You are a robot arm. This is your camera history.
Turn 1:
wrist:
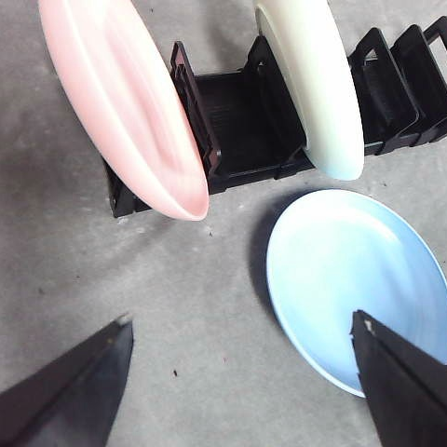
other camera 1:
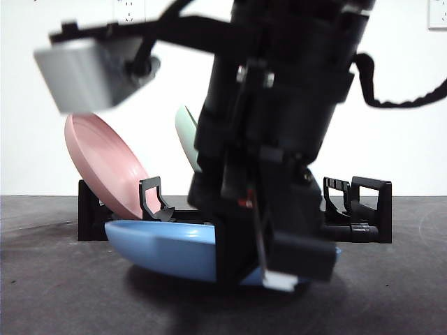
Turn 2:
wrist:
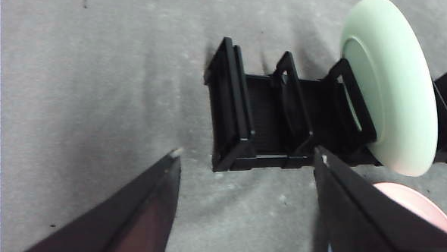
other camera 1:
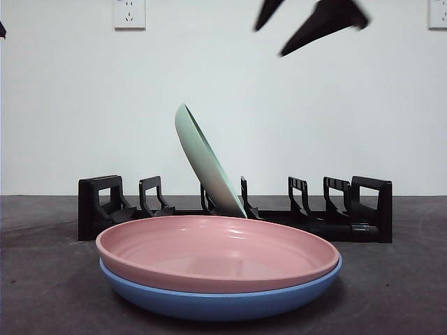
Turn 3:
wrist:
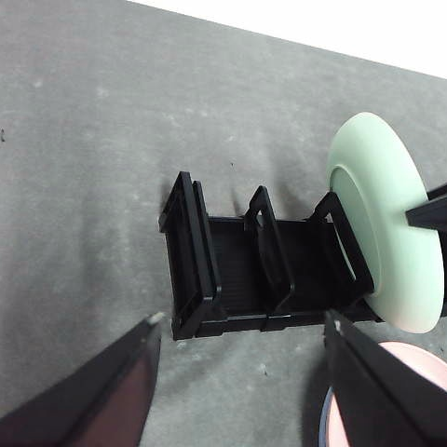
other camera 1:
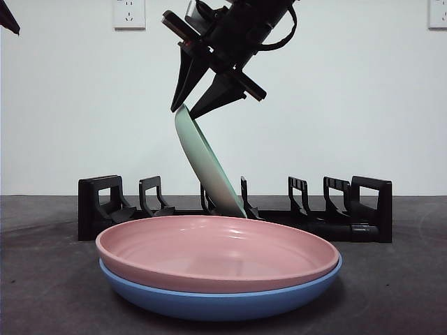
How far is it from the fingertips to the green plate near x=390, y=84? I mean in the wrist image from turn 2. 22.3 cm
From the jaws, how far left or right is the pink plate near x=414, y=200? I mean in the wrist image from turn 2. 19.5 cm to the right
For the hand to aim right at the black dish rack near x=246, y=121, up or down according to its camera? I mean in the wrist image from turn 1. up
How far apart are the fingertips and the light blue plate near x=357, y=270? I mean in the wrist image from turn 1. 33.4 cm
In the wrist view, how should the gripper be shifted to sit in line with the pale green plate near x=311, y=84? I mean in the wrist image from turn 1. 4.3 cm to the right / 5.9 cm up
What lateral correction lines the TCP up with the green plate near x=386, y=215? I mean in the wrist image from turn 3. 10.1 cm to the right
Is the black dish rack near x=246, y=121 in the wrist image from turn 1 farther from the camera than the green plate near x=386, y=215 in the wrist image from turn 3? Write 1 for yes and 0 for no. 1
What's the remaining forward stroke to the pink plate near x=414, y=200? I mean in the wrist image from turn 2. 22.8 cm
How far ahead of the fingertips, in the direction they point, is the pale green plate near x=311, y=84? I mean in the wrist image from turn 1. 18.8 cm
